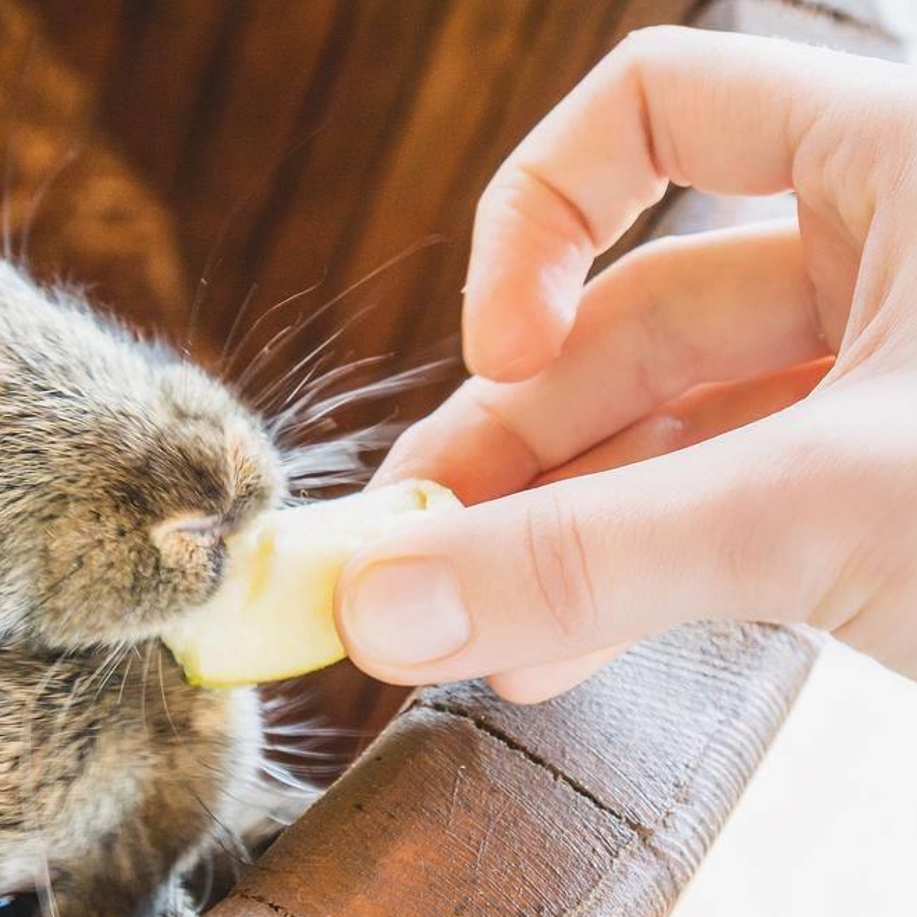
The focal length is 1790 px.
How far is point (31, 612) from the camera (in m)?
0.216
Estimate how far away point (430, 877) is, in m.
0.185
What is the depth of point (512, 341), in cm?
24.5
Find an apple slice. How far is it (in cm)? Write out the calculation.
Position in the image: (288, 589)
Endpoints: (188, 678), (430, 482)
Apparent size = √((430 - 188)² + (678 - 482)²) = 311 px
True size ≈ 3.7 cm
Depth = focal length × true size / apparent size = 1790 × 3.7 / 311 = 21.3 cm
